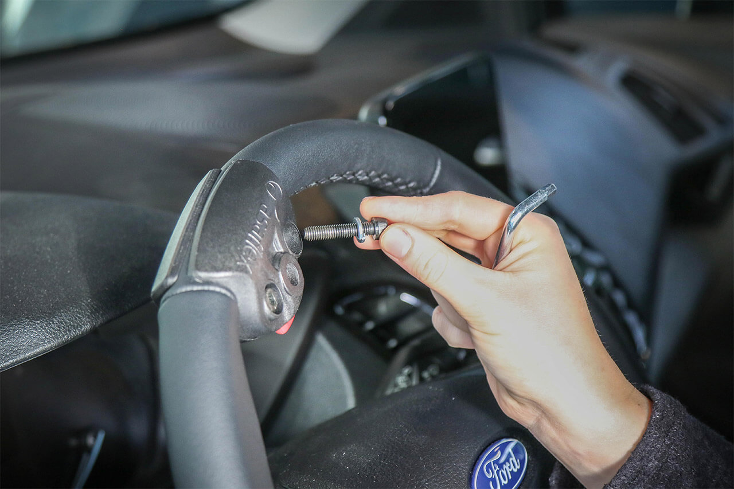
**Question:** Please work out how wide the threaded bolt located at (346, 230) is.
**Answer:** 0.008 metres or so.

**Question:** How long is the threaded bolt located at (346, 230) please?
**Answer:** Around 0.046 metres, longest side.

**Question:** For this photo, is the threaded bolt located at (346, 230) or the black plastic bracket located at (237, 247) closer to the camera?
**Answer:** The black plastic bracket.

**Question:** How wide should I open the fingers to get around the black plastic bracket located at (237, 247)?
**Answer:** The black plastic bracket located at (237, 247): about 0.064 metres.

